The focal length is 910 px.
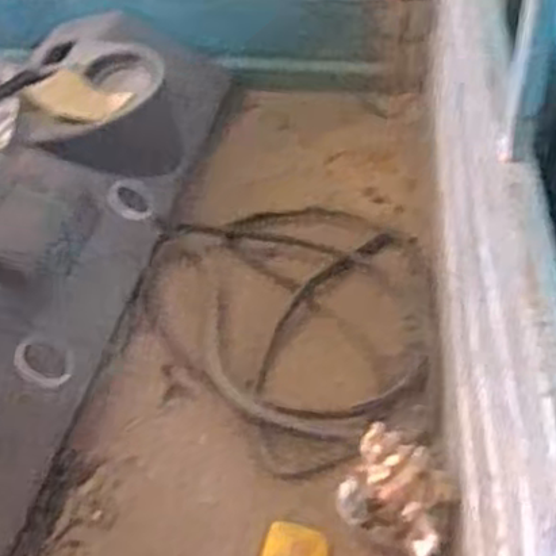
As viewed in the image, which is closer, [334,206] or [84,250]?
[84,250]

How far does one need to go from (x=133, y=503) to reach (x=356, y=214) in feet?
2.149

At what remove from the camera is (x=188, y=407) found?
3.770 feet

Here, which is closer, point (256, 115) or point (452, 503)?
point (452, 503)

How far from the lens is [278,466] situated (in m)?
1.078

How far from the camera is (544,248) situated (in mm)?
716

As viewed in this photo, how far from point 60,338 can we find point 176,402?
0.562 feet

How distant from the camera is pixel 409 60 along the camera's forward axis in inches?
70.82

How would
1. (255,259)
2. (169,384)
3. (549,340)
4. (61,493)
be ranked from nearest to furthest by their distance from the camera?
(549,340) → (61,493) → (169,384) → (255,259)

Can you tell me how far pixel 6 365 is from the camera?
108.2cm

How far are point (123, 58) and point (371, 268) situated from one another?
0.562 m

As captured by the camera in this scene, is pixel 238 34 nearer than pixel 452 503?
No

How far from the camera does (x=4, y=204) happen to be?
1.216 m

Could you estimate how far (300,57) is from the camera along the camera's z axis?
1934mm

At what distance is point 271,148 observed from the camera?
1657 mm

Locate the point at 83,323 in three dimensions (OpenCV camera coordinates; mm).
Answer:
(-260, 61, 1200)

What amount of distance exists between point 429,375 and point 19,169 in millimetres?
632

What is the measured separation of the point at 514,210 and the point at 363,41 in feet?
3.952

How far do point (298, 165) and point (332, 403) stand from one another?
1.905 ft

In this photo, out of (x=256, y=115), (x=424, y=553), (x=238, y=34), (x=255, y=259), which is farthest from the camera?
(x=238, y=34)

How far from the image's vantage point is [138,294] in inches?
50.90

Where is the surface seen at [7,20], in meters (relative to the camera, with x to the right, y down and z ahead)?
(-0.581, -0.555, 1.889)

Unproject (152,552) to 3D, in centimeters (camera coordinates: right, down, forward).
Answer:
(-13.7, 29.6, 99.4)
